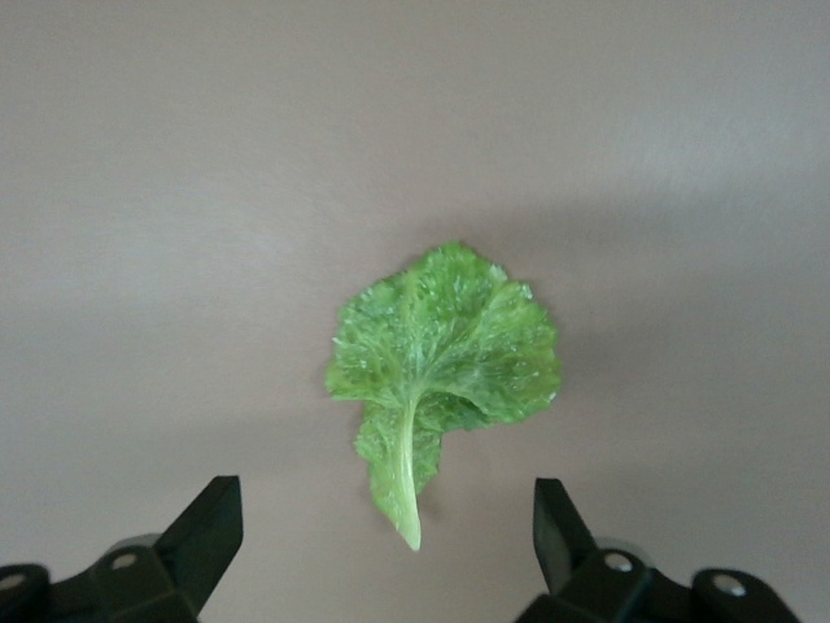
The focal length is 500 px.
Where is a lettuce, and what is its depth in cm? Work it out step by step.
Location: (445, 344)
Edge pixels: (358, 452), (514, 281)
Span in pixels = sqrt((514 - 358)^2 + (452 - 281)^2) = 231 px
Real span ≈ 13.7 cm
Distance from the camera = focal length * real span / span in pixels = 500 * 13.7 / 231 = 29.7 cm
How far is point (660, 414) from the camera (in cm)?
30.4
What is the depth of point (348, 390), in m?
0.289
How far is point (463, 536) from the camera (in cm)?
31.8
